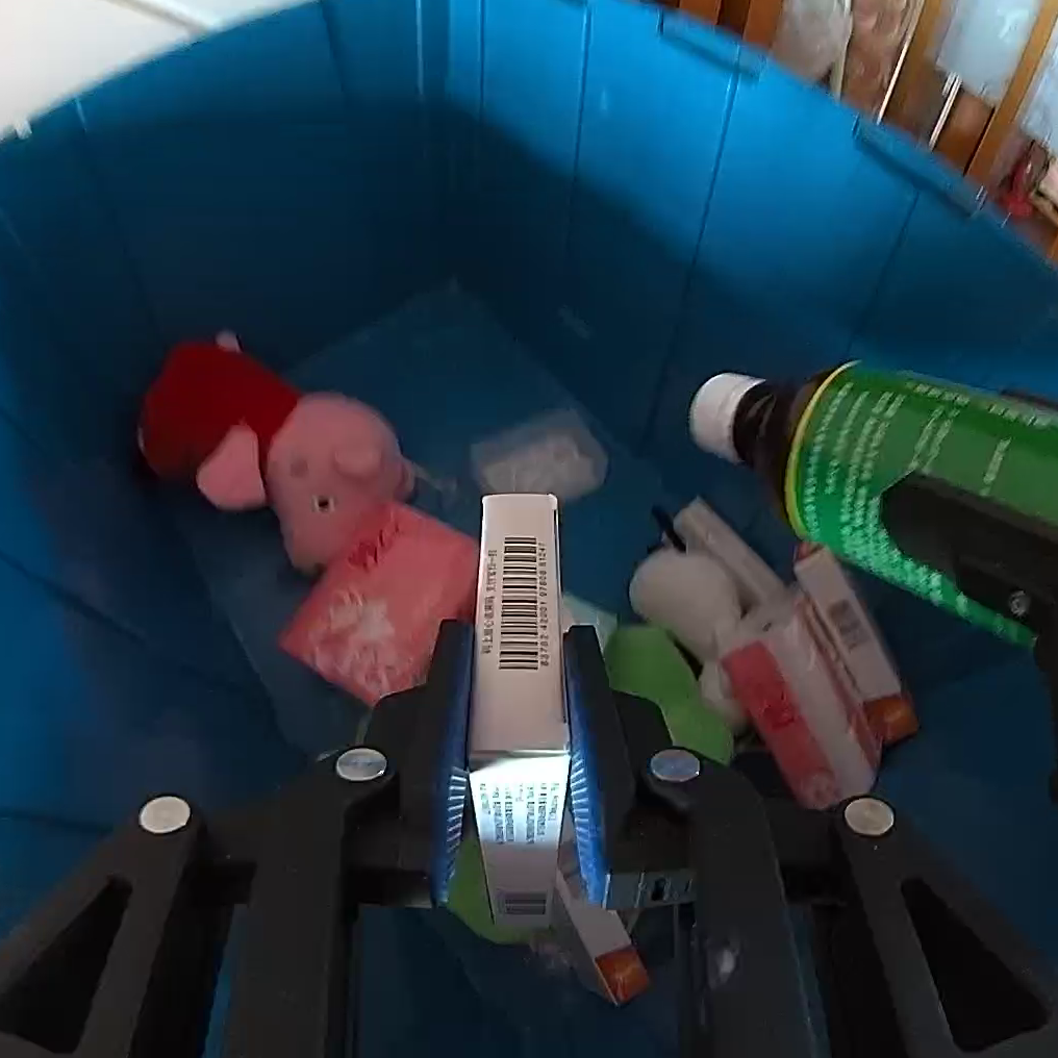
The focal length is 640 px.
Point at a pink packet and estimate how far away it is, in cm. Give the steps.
Pixel: (371, 581)
Edges: (335, 683), (445, 525)
Size in the image = sqrt((445 - 335)**2 + (683 - 525)**2) = 193 px
True size ~ 10.8 cm
Distance from the camera = focal length * true size / size in the image = 640 * 10.8 / 193 = 35.8 cm
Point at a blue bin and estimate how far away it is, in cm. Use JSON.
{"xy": [475, 195], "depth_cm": 41.8}
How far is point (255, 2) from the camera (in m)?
0.414
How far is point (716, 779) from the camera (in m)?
0.074
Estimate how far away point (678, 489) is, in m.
0.428
